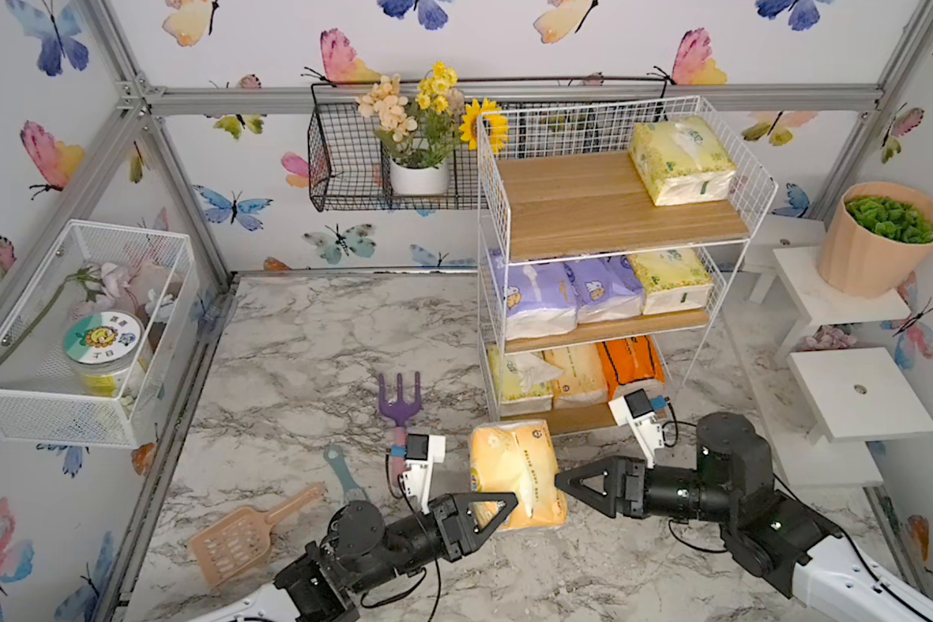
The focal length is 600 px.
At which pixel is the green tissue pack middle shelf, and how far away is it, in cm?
(681, 280), 80.1 cm
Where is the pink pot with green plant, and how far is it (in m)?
(878, 232), 0.795 m
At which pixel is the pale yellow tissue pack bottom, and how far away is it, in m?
(514, 374), 1.000 m
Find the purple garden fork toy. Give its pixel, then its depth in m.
(400, 411), 1.026 m
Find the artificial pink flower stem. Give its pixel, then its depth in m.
(103, 284), 0.765 m
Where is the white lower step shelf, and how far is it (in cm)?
(855, 394), 86.3 cm
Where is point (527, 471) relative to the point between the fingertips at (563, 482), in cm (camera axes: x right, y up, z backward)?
-4.7, 2.0, 2.8
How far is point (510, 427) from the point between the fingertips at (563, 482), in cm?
9.2
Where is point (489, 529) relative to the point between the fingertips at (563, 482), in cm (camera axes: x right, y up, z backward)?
-9.1, -4.0, 5.0
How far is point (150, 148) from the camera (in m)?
0.999
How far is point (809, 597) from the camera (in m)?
0.551
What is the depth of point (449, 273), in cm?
126.9
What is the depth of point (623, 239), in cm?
69.8
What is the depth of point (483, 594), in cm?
84.1
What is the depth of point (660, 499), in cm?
66.0
